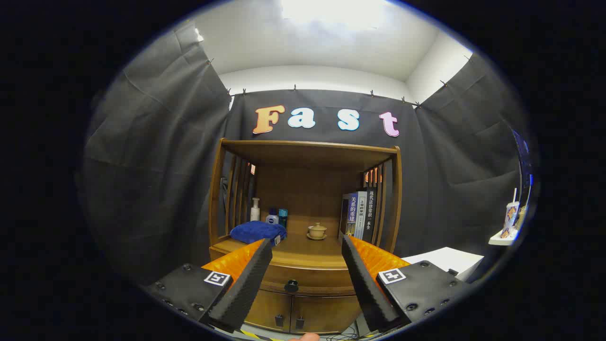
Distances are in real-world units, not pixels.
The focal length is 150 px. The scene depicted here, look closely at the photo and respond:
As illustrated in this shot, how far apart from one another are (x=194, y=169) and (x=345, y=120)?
1.48m

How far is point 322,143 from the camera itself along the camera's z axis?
1.568ft

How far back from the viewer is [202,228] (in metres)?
1.05

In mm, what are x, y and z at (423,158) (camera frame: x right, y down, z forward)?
(1247, -218, 1308)

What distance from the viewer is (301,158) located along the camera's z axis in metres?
0.64

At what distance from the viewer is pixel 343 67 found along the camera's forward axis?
1925 millimetres

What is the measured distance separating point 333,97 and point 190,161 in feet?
5.24

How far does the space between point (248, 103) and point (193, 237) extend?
1.71 m

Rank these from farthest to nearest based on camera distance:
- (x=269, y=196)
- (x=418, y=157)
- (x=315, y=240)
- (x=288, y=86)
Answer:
(x=288, y=86)
(x=418, y=157)
(x=269, y=196)
(x=315, y=240)

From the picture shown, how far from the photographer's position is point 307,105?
1.50m

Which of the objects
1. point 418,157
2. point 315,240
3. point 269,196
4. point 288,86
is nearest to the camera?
point 315,240

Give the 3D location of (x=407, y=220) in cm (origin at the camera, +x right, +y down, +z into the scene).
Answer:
(94.9, 48.1, 119.4)

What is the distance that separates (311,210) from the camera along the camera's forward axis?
31.62 inches

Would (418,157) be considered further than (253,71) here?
No

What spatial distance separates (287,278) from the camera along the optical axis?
38.6 cm

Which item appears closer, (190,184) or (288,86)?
(190,184)

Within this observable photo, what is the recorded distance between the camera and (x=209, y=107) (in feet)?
3.56

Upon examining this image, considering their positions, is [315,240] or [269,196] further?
[269,196]

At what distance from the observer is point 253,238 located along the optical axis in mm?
520

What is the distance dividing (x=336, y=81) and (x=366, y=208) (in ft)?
6.93

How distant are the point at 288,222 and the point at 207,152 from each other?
1014 millimetres

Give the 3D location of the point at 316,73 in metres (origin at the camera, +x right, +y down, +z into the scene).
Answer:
(0.146, -1.792, 1.841)

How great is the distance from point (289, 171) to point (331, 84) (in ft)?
5.82
